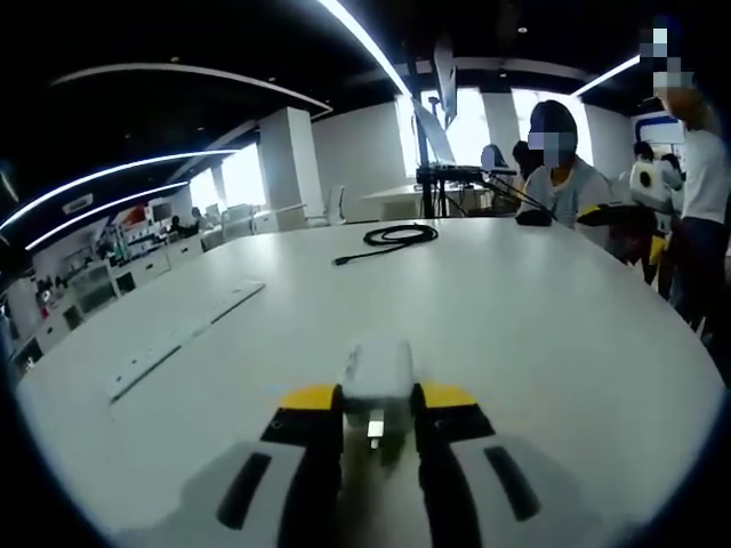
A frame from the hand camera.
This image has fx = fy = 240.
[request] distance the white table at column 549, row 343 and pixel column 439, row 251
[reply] 0.26m
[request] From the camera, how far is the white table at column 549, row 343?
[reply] 0.15m
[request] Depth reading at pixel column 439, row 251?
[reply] 0.39m
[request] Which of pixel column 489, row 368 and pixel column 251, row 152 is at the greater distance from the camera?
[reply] pixel column 251, row 152
